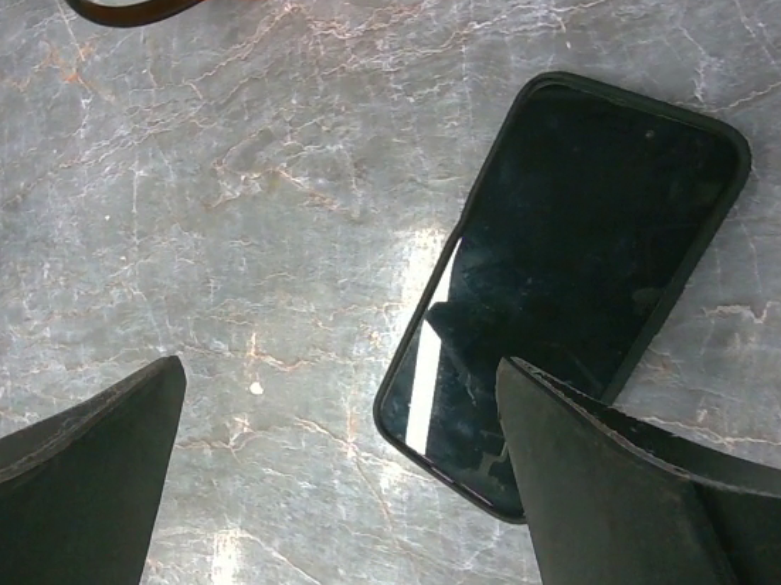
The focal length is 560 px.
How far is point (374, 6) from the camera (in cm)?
22.5
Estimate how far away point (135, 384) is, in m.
0.122
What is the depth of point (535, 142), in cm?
18.8
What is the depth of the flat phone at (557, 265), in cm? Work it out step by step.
Physical span ≈ 15.1 cm
Edges: (434, 476), (654, 100)
Span in pixels = √((654 − 434)² + (476 − 100)²) = 436 px
Depth = focal length × physical span ÷ span in pixels = 560 × 15.1 ÷ 436 = 19.4 cm
